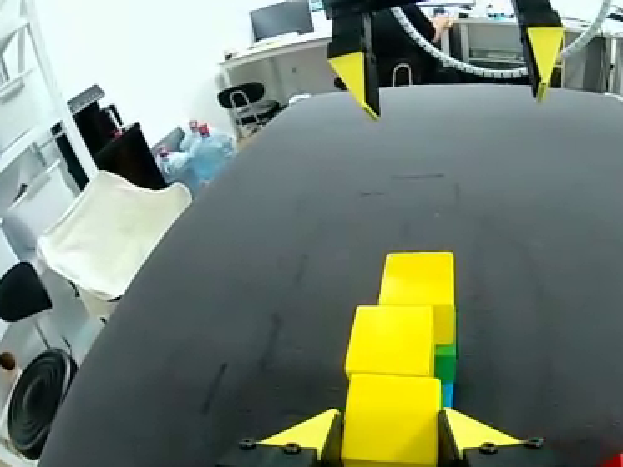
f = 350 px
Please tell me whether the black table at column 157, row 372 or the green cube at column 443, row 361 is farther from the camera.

The black table

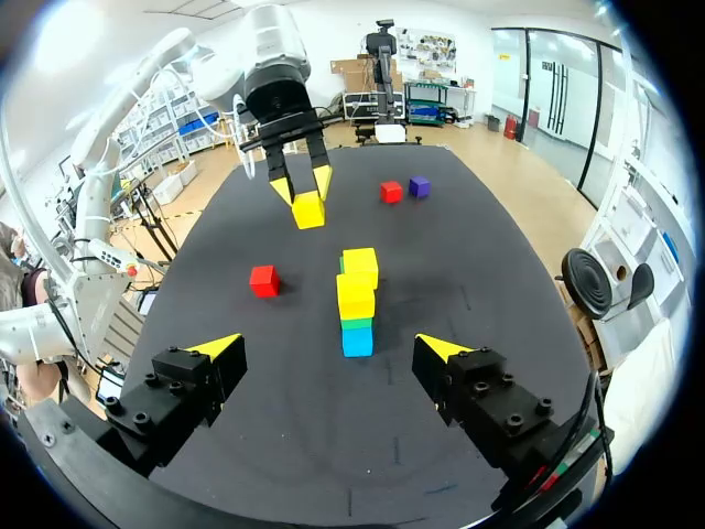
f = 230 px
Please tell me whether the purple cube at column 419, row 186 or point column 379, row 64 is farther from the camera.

Point column 379, row 64

